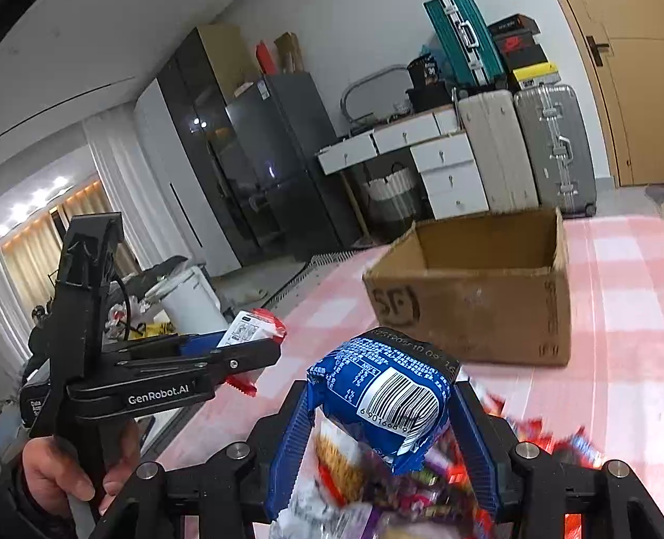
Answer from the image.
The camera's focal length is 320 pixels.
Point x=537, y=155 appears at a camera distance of 177.3 cm.
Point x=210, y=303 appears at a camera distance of 101.6 cm.
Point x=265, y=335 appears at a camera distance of 24.1 cm.
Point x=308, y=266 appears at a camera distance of 305.8 cm.
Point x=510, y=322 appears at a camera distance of 26.2 cm.
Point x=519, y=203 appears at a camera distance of 198.6 cm.
